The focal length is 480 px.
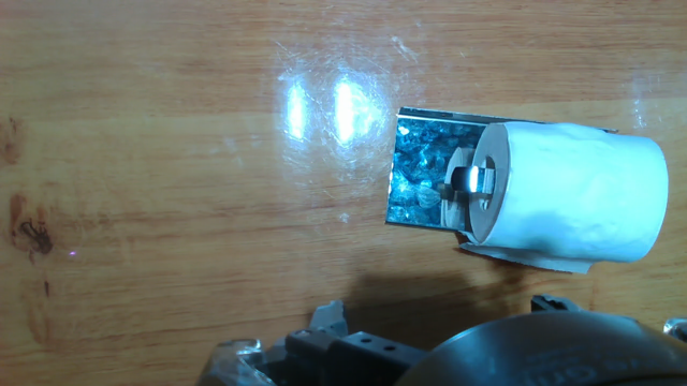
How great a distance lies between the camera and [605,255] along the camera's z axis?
0.333m

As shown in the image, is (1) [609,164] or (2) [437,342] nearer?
(1) [609,164]

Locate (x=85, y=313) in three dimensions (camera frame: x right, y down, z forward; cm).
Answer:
(-23.4, 10.3, 43.0)

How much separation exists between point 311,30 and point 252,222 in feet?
0.574

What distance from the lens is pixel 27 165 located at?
0.426m

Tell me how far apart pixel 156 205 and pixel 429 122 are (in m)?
0.249

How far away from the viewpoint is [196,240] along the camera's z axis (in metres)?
0.427

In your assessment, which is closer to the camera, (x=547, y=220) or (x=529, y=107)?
(x=547, y=220)

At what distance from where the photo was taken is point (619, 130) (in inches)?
16.65

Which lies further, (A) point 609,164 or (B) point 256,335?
(B) point 256,335

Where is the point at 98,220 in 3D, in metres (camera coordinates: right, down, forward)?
(-0.221, 0.021, 0.427)

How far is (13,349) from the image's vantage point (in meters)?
0.432

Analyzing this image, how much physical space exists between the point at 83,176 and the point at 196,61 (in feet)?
0.463

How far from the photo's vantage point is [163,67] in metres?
0.423

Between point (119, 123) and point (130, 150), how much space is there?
0.025m

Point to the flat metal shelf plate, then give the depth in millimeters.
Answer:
(424, 171), 419 millimeters

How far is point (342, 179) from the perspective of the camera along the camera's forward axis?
425 millimetres

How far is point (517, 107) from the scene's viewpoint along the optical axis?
423 millimetres
